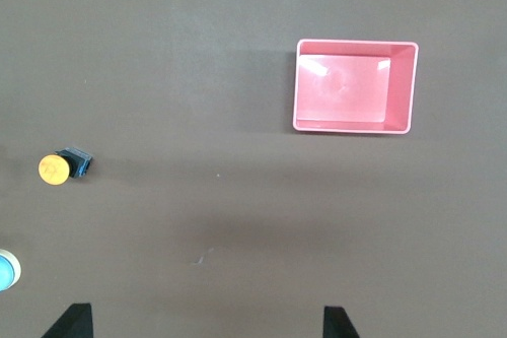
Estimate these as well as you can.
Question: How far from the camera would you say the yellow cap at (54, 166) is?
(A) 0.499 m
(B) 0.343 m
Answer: A

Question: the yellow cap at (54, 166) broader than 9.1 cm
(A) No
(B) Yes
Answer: A

